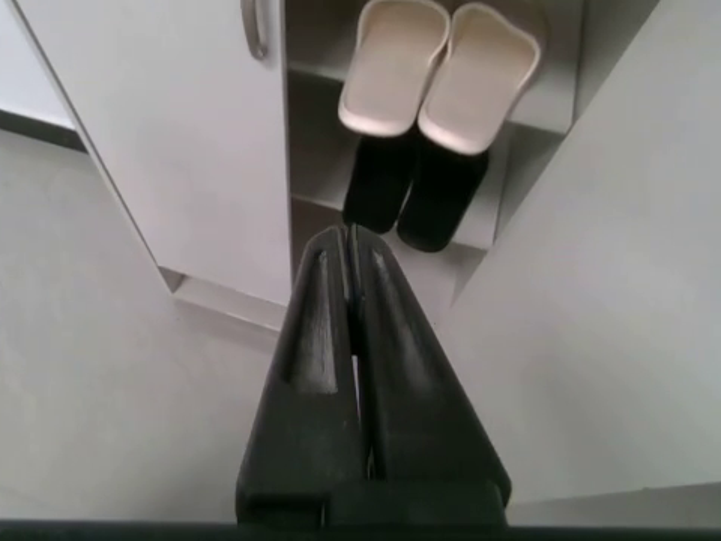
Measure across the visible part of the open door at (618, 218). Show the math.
True size ≈ 33.2 cm
Edge pixels: (618, 63), (618, 490)
Size in the image = 490 − 63 = 427 px
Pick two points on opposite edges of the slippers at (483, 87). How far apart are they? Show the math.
True size ≈ 8.2 cm
Edge pixels: (442, 63), (513, 105)
Size in the image = √((513 − 442)² + (105 − 63)²) = 82 px
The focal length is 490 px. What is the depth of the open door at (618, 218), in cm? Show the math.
Distance from the camera = focal length × true size / size in the image = 490 × 33.2 / 427 = 38.1 cm
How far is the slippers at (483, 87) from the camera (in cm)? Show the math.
Distance from the camera = focal length × true size / size in the image = 490 × 8.2 / 82 = 49.0 cm
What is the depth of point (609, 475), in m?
0.40
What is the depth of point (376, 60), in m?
0.49
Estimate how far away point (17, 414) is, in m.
0.99
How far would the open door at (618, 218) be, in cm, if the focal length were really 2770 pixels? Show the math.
Distance from the camera = focal length × true size / size in the image = 2770 × 33.2 / 427 = 215.4 cm
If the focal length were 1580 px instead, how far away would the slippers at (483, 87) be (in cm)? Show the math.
Distance from the camera = focal length × true size / size in the image = 1580 × 8.2 / 82 = 158.0 cm
